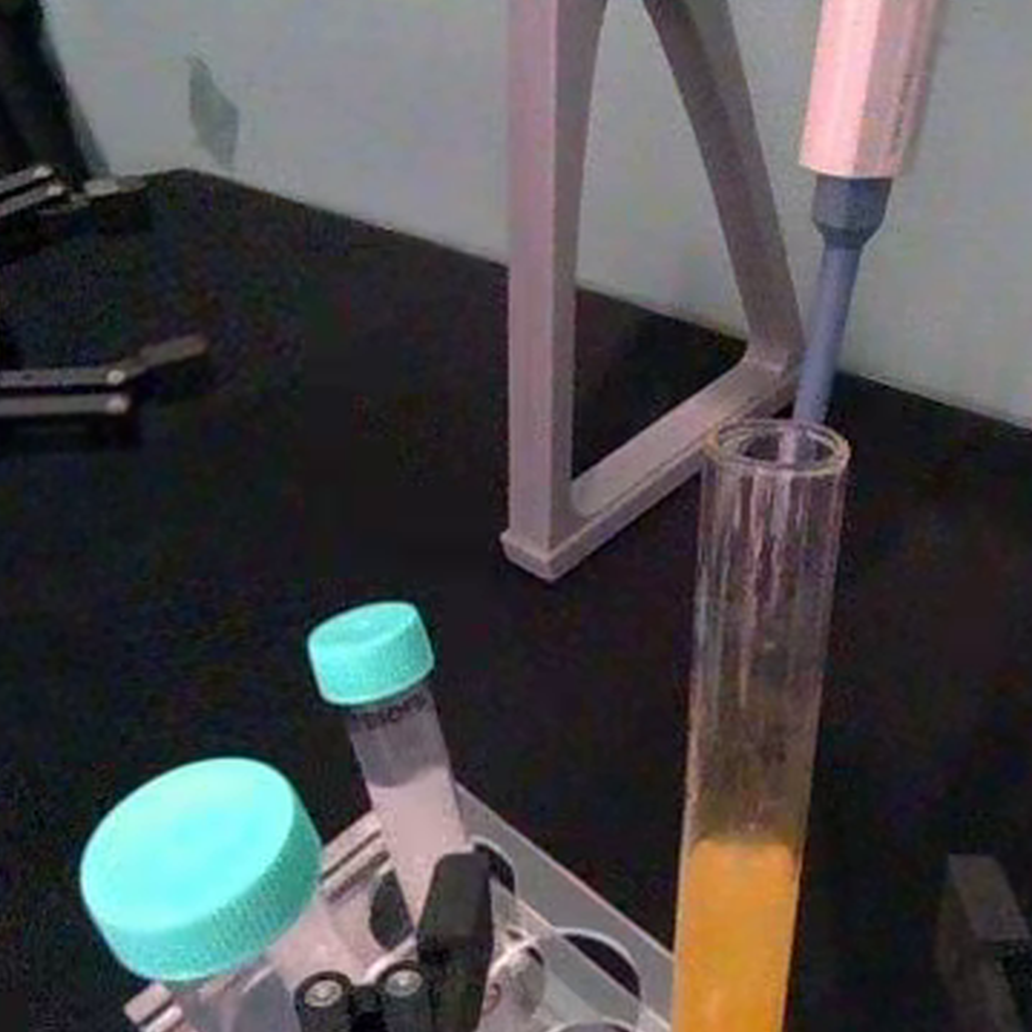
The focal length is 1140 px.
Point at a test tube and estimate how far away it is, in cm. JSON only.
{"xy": [771, 472], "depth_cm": 13.7}
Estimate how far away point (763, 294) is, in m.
0.459
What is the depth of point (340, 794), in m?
0.340
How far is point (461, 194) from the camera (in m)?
0.629
